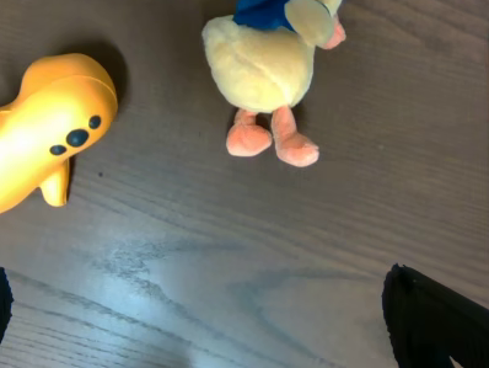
What planar nudge makes the fingers point straight at the yellow plush duck located at 261,41? I need it in m.
=> 0.042 meters right and 0.023 meters up.
Give the along-axis distance from the fingertip plane to the orange toy. I need it in m.
=> 0.141 meters.
How far must I translate sideways so my jaws align with the orange toy? I need it in m.
=> 0.113 meters left.
Along the approach direction, how far is the yellow plush duck located at 261,41 past the fingertips? I need it in m.
=> 0.173 meters.
